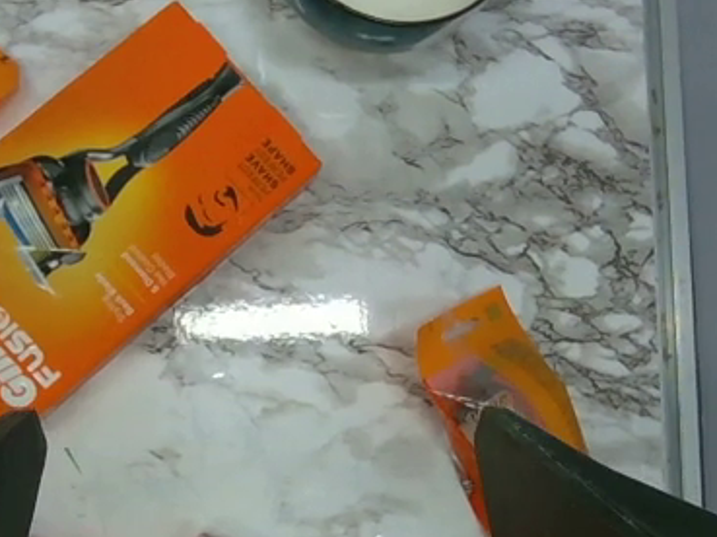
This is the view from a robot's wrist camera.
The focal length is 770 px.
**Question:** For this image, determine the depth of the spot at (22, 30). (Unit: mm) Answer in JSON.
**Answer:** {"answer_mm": 347}

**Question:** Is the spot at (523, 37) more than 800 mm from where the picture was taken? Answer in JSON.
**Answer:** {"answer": false}

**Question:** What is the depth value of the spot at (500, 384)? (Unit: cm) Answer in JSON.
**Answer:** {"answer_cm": 34.6}

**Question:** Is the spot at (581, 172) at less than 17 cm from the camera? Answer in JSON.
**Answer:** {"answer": false}

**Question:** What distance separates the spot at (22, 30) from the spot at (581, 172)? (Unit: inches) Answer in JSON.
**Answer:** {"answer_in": 11.1}

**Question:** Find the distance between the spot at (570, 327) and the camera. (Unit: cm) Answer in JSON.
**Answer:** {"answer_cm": 39.2}

